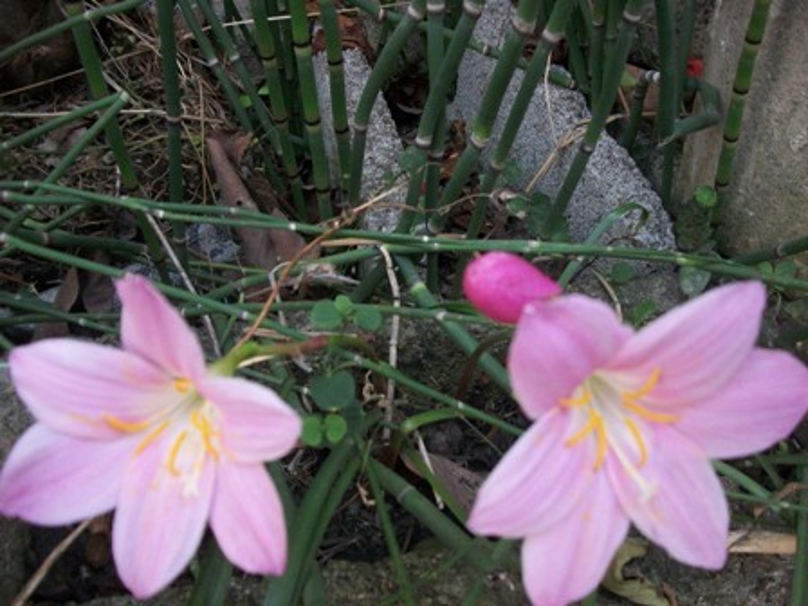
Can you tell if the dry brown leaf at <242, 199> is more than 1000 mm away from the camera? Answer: no
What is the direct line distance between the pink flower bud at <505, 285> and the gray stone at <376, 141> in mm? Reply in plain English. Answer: Just about 355 mm.
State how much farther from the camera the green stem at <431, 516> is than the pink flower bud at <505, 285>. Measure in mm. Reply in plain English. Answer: My estimate is 91 mm.
